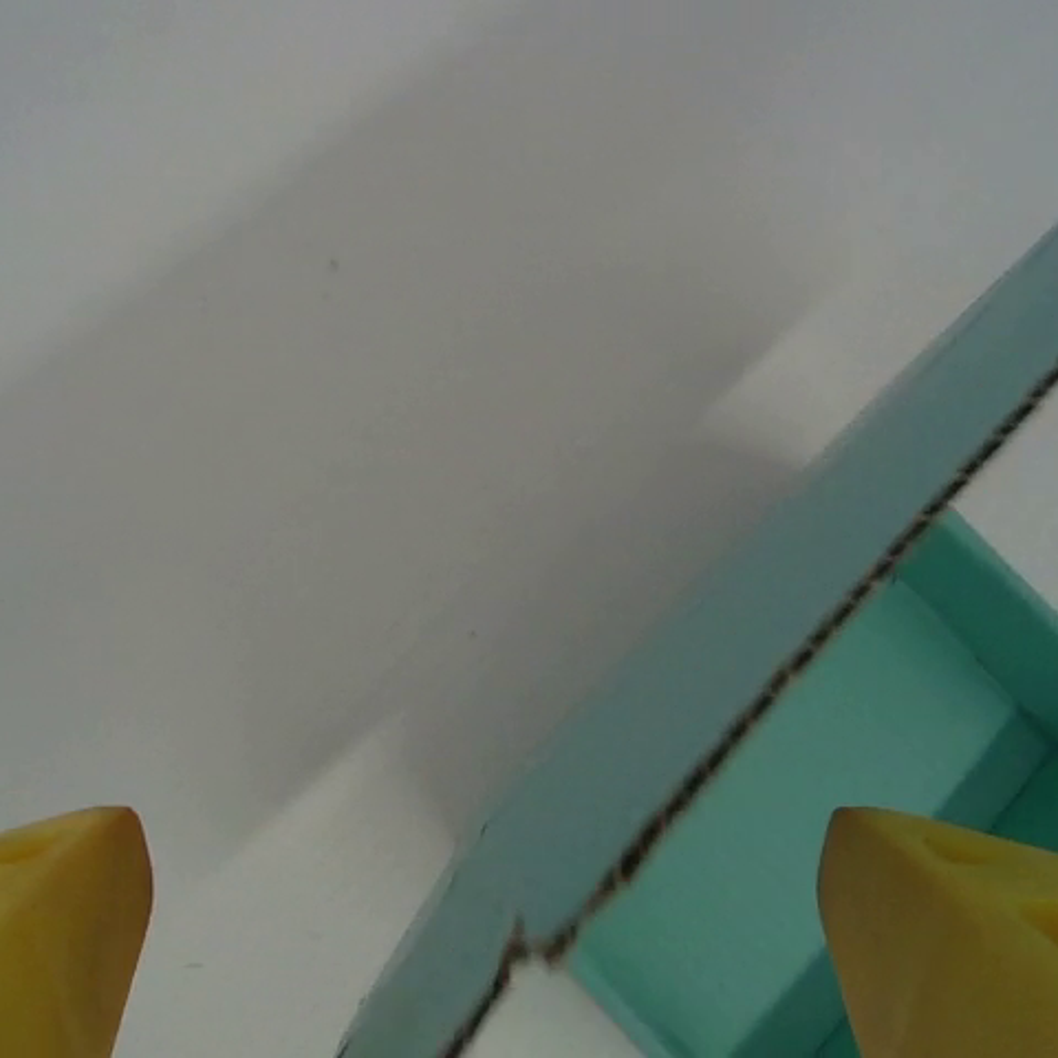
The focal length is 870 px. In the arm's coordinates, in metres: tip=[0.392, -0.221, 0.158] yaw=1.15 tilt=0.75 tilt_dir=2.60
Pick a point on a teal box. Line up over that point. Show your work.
Teal box: pixel (858, 655)
Spot straight below the gripper: (438, 811)
Gap right in the picture: about 0.120 m
Gap up in the picture: about 0.042 m
Picture right, in the arm's axes = (cos(yaw), sin(yaw)) = (cos(1.15), sin(1.15)) = (0.408, 0.913)
Picture up, in the arm's axes = (-sin(yaw), cos(yaw)) = (-0.913, 0.408)
Move = gap right * picture right + gap up * picture up = 0.120 * (0.408, 0.913) + 0.042 * (-0.913, 0.408) = (0.011, 0.127) m
Target = tip + move = (0.392, -0.221) + (0.011, 0.127) = (0.403, -0.094) m
Length of the move = sqrt(0.011^2 + 0.127^2) = 0.127 m
Lined up already (within 0.02 m)? 0.127 >= 0.02, so no
